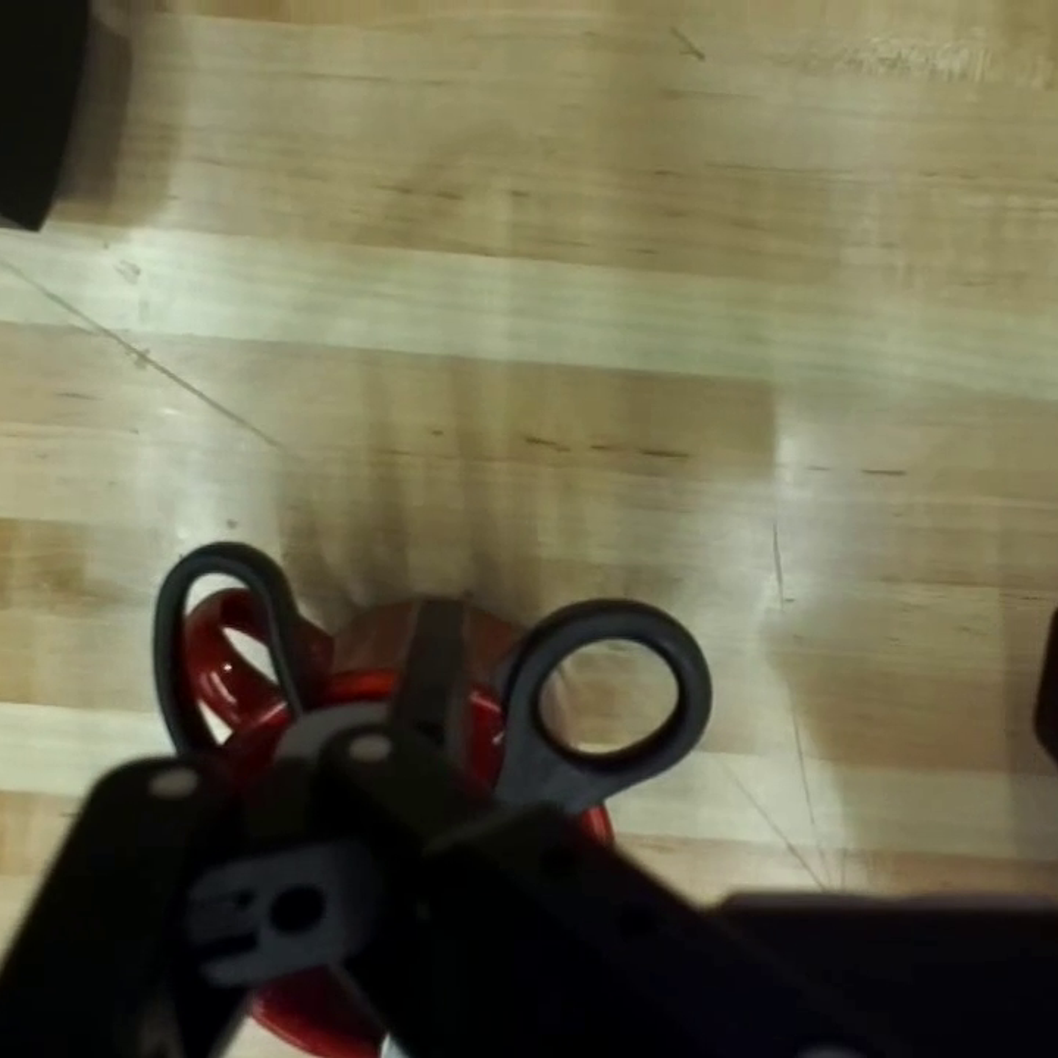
The z-distance from the camera to the scissors at x=557, y=776 is 0.209 meters.
The breadth of the scissors at x=557, y=776 is about 0.041 meters.
